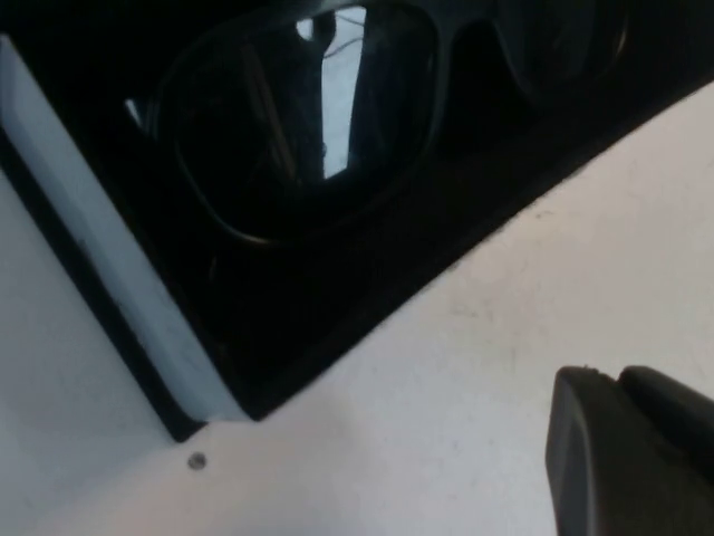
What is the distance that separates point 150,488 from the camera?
0.359 ft

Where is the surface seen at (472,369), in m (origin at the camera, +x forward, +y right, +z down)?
(0.143, 0.025, 0.019)

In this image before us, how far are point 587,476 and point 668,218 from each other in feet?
0.38

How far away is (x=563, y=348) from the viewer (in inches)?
6.10

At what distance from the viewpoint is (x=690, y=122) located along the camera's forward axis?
0.19 metres

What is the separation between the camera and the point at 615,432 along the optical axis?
3.47 inches

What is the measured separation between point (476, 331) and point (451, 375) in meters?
0.01

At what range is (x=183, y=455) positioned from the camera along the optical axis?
0.11 metres

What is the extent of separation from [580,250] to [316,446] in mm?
82

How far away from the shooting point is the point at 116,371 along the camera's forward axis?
0.361 ft

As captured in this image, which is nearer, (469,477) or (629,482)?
(629,482)

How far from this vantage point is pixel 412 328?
0.14 m

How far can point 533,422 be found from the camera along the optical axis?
147 millimetres

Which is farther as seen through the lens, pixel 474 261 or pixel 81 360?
pixel 474 261

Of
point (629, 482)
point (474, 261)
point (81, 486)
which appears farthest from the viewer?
point (474, 261)

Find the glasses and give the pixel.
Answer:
(302,112)

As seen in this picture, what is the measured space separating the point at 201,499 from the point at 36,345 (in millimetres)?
36

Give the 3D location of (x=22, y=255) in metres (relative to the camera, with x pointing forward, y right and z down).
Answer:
(0.107, -0.052, -0.003)
